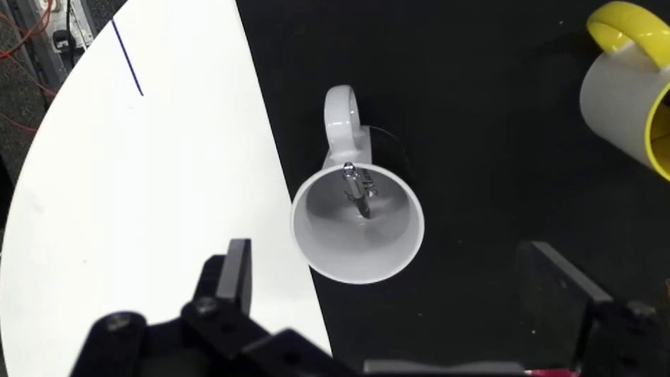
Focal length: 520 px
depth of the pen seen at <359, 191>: 362 mm
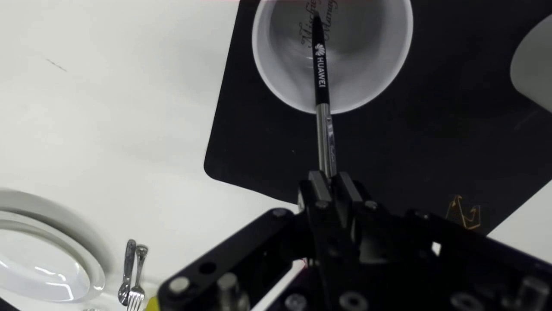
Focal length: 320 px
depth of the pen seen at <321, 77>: 192 mm
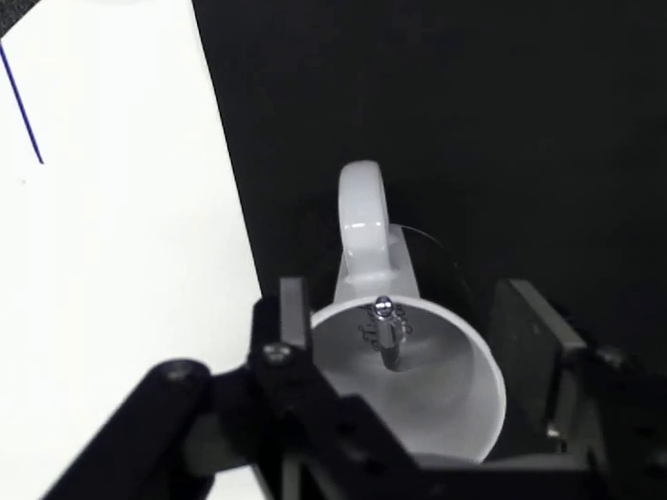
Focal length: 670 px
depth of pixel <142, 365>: 384 mm
